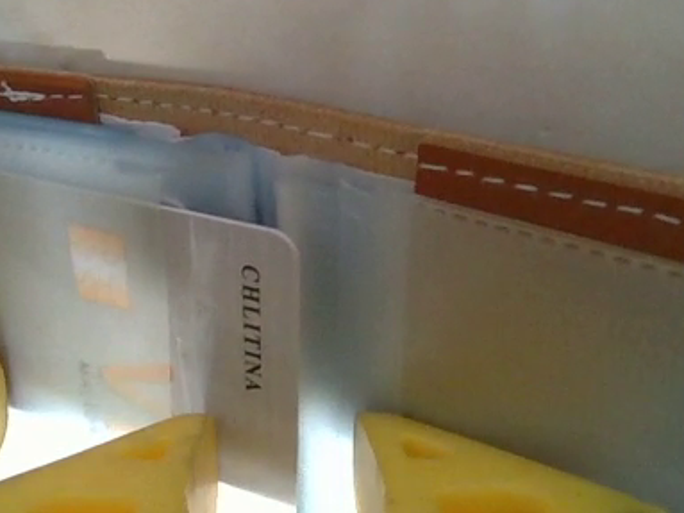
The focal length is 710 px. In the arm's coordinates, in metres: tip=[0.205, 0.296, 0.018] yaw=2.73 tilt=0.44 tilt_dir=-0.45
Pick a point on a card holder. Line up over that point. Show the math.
Card holder: at (636, 329)
Spot straight below the gripper: (287, 446)
Gap right in the image ≈ 0.037 m
Gap up in the image ≈ 0.027 m
Image right, in the arm's axes = (cos(yaw), sin(yaw)) = (cos(2.73), sin(2.73)) = (-0.916, 0.400)
Image up, in the arm's axes = (-sin(yaw), cos(yaw)) = (-0.400, -0.916)
Move = gap right × image right + gap up × image up = 0.037 × (-0.916, 0.400) + 0.027 × (-0.400, -0.916) = (-0.045, -0.010) m
Goal = tip + move = (0.205, 0.296) + (-0.045, -0.010) = (0.160, 0.286) m
Length of the move = √((-0.045)² + (-0.010)²) = 0.046 m
Lined up before the move (within 0.02 m)? 0.046 ≥ 0.02, so no
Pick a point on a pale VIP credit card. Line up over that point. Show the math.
Pale VIP credit card: at (136, 311)
Spot straight below the gripper: (287, 446)
Gap right in the image ≈ -0.021 m
Gap up in the image ≈ 0.016 m
Image right, in the arm's axes = (cos(yaw), sin(yaw)) = (cos(2.73), sin(2.73)) = (-0.916, 0.400)
Image up, in the arm's axes = (-sin(yaw), cos(yaw)) = (-0.400, -0.916)
Move = gap right × image right + gap up × image up = -0.021 × (-0.916, 0.400) + 0.016 × (-0.400, -0.916) = (0.013, -0.023) m
Goal = tip + move = (0.205, 0.296) + (0.013, -0.023) = (0.218, 0.273) m
Length of the move = √(0.013² + (-0.023)²) = 0.026 m
Lined up before the move (within 0.02 m)? 0.026 ≥ 0.02, so no
